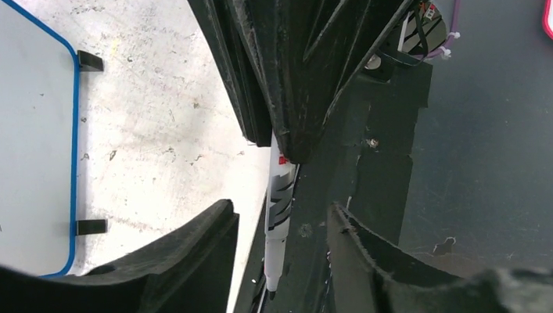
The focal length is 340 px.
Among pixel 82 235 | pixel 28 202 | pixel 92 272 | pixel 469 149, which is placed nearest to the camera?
pixel 92 272

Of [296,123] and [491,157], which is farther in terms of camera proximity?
[491,157]

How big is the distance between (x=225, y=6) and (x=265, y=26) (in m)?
0.021

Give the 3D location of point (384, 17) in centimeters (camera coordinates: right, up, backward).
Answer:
(3.4, 4.4, -10.6)

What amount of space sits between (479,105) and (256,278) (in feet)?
1.203

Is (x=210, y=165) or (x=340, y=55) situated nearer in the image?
(x=340, y=55)

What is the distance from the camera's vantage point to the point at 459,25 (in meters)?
0.467

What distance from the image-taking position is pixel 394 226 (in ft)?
1.246

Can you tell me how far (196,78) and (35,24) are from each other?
5.59 inches

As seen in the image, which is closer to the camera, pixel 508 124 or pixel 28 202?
pixel 28 202

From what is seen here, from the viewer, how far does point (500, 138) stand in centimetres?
44.0

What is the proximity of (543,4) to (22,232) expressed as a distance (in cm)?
71.8

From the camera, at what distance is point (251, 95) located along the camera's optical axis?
117mm

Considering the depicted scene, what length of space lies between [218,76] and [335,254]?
30.2 centimetres

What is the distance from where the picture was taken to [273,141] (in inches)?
4.80

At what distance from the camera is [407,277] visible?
0.066 meters

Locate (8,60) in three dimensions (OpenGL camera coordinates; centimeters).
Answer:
(-19.5, 7.0, -25.6)

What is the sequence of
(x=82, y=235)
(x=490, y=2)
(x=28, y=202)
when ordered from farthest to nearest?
1. (x=490, y=2)
2. (x=82, y=235)
3. (x=28, y=202)

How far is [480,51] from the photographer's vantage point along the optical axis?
0.465m

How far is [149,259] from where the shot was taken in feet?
0.268

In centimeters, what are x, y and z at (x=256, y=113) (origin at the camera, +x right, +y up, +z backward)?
(-0.7, 1.5, -12.1)

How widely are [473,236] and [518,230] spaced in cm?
7.1

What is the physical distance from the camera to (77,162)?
0.329m
